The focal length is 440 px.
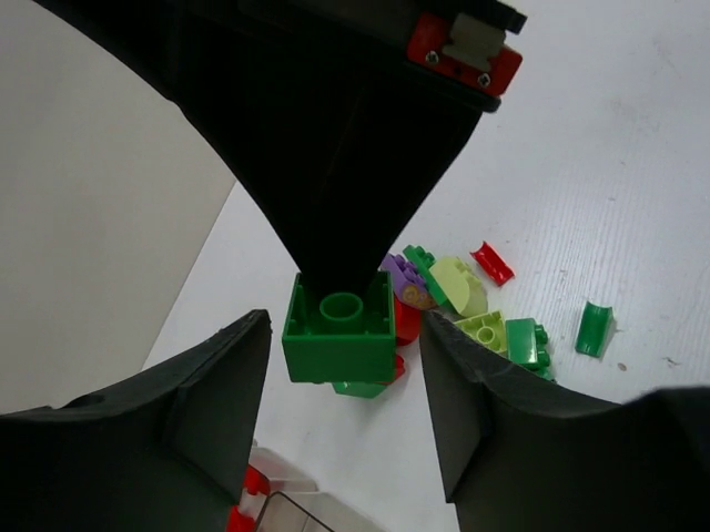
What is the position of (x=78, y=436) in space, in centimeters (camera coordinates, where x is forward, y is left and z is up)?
(5.1, 3.3, -1.9)

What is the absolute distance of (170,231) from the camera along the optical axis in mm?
527

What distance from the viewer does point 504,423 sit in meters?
0.061

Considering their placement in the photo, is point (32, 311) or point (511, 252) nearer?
point (511, 252)

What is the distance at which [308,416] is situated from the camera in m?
0.387

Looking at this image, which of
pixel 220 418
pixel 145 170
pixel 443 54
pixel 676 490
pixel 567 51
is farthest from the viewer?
pixel 145 170

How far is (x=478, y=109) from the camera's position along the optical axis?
3.30 inches

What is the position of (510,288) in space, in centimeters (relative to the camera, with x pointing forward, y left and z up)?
(34.2, -12.0, -1.3)

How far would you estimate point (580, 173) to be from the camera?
35.2cm

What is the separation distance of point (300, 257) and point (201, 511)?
2.63 inches

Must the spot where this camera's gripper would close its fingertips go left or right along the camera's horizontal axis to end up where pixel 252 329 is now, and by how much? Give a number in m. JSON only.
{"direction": "left", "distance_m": 0.026}

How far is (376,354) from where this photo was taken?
0.121 m

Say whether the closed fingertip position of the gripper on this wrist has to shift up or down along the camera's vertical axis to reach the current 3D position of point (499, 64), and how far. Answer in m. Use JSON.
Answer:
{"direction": "up", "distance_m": 0.053}

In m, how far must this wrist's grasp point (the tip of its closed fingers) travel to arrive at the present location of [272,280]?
0.342

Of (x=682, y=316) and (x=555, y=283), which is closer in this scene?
(x=682, y=316)

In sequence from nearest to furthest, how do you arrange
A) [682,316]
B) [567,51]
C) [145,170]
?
[682,316], [567,51], [145,170]

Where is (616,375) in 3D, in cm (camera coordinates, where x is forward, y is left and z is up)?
(28.3, -17.0, -6.8)

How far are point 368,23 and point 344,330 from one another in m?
0.077

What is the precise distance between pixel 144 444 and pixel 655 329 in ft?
1.030

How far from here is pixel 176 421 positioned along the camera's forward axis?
7.8cm

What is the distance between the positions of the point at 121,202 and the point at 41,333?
0.156 meters

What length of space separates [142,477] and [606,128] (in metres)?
0.405

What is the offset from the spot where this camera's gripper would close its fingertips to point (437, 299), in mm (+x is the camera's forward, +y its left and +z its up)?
(185, -67, -5)

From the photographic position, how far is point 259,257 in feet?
1.659

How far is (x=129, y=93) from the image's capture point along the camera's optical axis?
46.0cm

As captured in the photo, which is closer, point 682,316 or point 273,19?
point 273,19

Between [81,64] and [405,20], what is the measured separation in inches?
18.65
